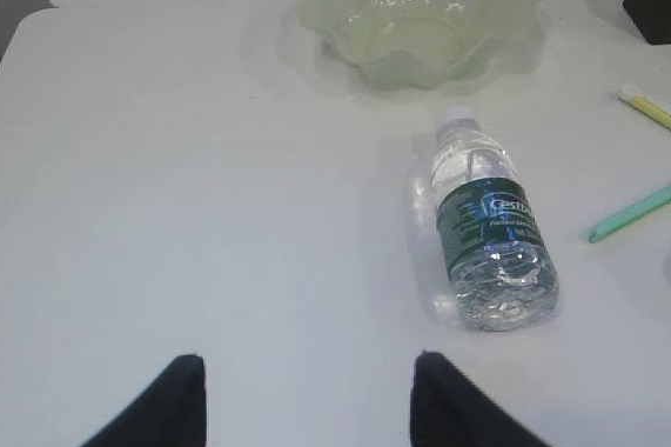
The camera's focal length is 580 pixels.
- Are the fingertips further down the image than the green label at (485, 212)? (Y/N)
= Y.
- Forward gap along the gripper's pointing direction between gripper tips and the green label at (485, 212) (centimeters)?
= 24.3
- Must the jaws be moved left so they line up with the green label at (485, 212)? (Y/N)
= N.
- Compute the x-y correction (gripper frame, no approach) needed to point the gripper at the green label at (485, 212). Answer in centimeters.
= 11.4 to the right, 3.9 down
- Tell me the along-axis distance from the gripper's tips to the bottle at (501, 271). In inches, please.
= 8.2
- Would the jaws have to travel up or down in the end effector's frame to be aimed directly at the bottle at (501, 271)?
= down
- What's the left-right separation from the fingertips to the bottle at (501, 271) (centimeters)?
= 11.5 to the right
